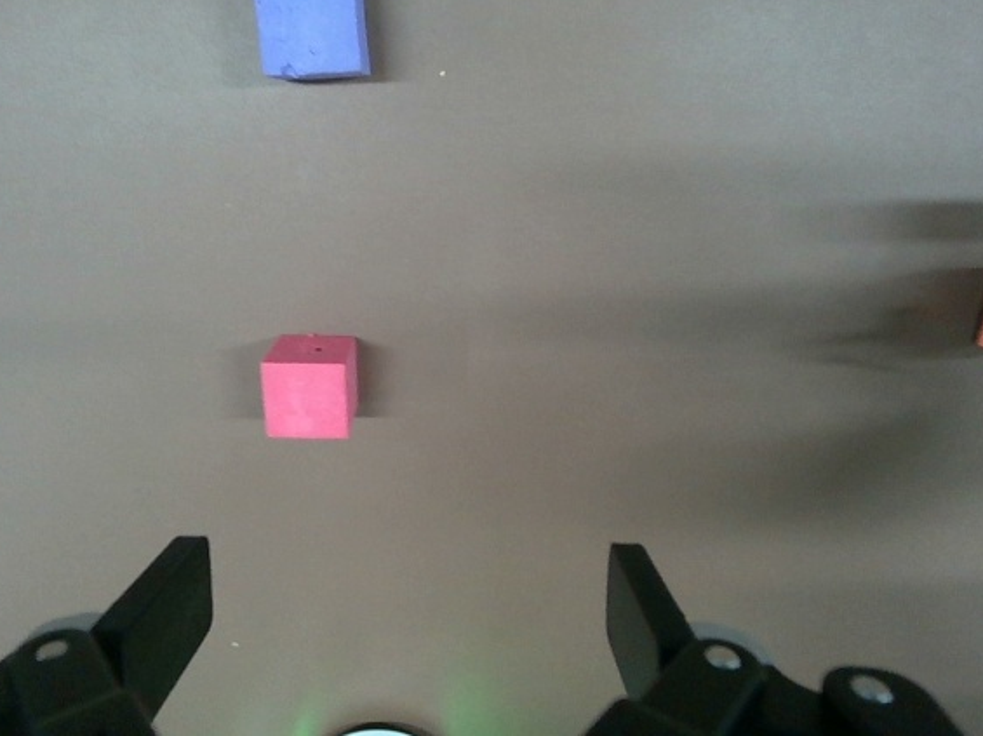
Query: What's the left/right, up/down, in/out move that gets the jaws onto the purple-blue cube at (x=310, y=9)? Reply in plain English.
Result: To get to the purple-blue cube at (x=310, y=9): 7.6 cm left, 23.2 cm up and 26.3 cm forward.
Query: sideways offset the pinkish-red cube at (x=310, y=371) vs gripper
Reply in plain English.
Result: 9.1 cm left.
Query: how far is the pinkish-red cube at (x=310, y=371) in front of gripper along the direction its pointing
Reply in plain English.
Result: Looks like 31.5 cm.
